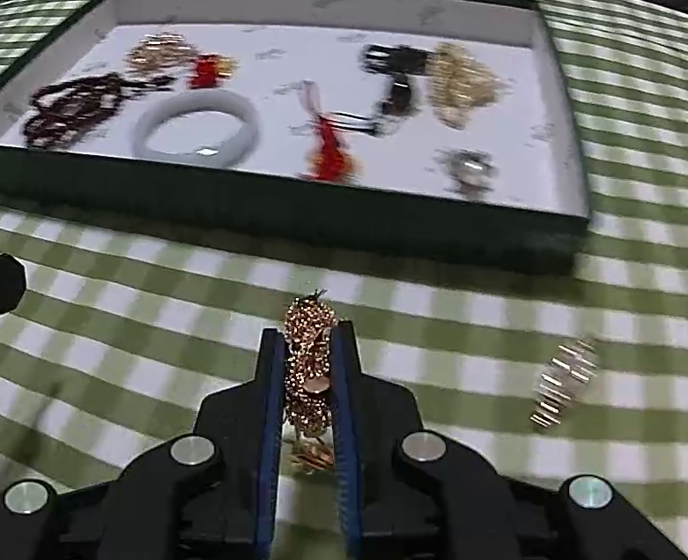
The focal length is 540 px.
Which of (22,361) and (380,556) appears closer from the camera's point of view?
(380,556)

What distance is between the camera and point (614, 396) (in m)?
0.180

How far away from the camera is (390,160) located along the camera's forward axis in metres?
0.261

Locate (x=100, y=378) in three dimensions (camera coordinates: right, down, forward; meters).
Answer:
(-0.090, 0.039, 0.186)

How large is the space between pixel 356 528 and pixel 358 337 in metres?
0.133

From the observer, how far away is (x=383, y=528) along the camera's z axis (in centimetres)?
6.6

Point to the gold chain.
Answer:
[307, 366]

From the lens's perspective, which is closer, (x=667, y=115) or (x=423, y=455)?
(x=423, y=455)

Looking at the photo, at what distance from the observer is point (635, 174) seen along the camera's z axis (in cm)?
25.7

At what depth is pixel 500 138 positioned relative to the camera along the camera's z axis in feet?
0.890

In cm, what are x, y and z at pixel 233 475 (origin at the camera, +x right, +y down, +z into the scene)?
(-1.6, 2.9, 7.4)

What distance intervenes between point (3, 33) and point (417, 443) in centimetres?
52.4

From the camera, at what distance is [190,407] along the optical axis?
181mm

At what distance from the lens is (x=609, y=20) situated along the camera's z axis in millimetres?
425

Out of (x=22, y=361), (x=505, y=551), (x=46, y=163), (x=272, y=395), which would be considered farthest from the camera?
(x=46, y=163)

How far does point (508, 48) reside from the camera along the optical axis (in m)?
0.334

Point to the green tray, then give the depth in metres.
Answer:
(267, 216), 0.220 metres

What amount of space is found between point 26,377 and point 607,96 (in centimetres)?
35.3

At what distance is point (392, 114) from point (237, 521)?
0.830ft
